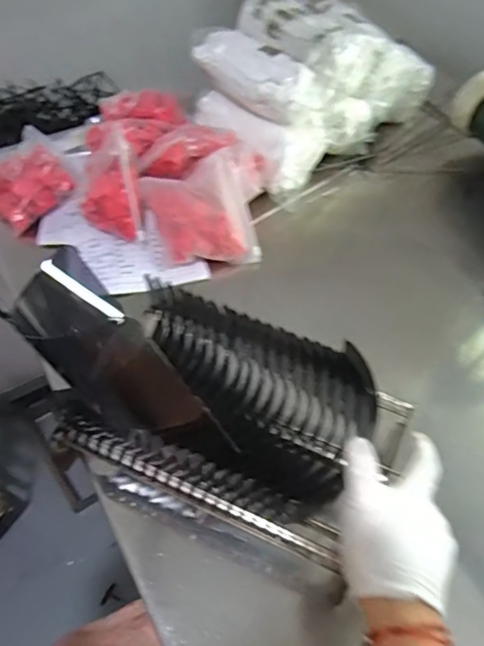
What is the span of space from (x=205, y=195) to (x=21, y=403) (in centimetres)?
99.4

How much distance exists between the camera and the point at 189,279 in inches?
28.34

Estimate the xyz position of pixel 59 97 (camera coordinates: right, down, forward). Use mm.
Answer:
(-495, -604, 1553)

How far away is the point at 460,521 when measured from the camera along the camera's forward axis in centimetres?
142.1

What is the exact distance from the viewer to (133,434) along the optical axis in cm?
50.4

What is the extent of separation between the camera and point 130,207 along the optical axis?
0.703 meters

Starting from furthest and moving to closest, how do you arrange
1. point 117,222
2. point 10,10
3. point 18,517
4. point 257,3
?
1. point 10,10
2. point 18,517
3. point 257,3
4. point 117,222

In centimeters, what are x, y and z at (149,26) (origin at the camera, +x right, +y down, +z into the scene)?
(-26.3, -83.6, 164.4)

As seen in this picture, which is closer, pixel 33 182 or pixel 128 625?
pixel 128 625

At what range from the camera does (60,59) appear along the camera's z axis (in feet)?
5.026

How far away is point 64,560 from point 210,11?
1.579 meters

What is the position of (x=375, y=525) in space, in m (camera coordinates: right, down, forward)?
(0.093, 0.141, 0.365)

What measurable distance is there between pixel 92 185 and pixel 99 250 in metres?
0.081

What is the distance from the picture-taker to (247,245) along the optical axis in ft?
2.377

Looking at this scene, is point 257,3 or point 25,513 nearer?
point 257,3

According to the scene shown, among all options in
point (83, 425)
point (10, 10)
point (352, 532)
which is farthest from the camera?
point (10, 10)

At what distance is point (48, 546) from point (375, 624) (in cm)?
115.7

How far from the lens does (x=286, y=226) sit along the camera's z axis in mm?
782

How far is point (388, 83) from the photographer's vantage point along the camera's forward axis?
0.841 metres

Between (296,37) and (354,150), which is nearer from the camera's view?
(296,37)

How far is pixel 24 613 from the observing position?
1.224 metres

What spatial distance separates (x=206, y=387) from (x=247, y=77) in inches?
19.04

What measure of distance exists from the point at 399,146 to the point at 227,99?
0.967ft
